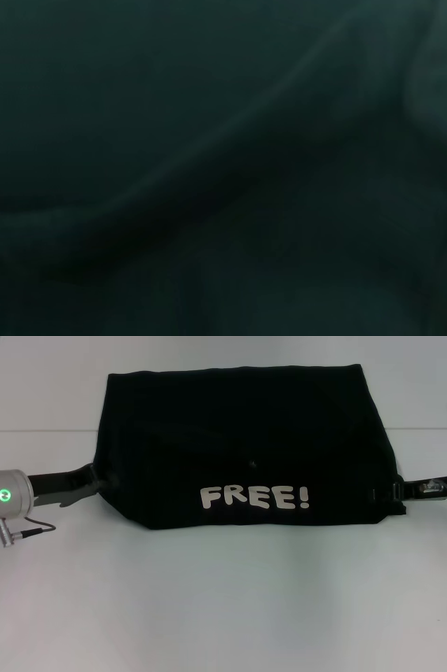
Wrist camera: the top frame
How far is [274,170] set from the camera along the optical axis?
10.25 inches

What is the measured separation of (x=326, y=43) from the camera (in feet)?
0.848

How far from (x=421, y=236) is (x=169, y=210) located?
0.076 metres

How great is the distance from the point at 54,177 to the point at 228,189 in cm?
7.2

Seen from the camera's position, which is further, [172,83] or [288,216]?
[172,83]

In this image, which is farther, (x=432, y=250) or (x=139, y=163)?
(x=139, y=163)

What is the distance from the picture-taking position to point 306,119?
258mm

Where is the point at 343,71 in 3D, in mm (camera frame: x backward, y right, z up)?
(-259, 37, 30)

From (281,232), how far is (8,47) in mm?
157

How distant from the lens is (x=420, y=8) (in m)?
0.265

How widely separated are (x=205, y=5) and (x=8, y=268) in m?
0.133

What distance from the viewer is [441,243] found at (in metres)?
0.238

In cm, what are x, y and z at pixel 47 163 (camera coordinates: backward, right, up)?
(-29.8, -6.5, 0.2)

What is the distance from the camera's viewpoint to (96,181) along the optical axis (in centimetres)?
28.8

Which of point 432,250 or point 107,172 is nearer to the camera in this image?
point 432,250

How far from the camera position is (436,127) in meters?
0.255

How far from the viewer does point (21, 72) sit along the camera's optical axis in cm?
33.2

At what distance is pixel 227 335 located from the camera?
237mm

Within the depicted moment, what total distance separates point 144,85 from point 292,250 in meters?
0.099

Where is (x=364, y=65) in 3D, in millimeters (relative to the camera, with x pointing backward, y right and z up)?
(-261, 44, 32)

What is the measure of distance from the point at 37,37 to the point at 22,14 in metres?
0.019
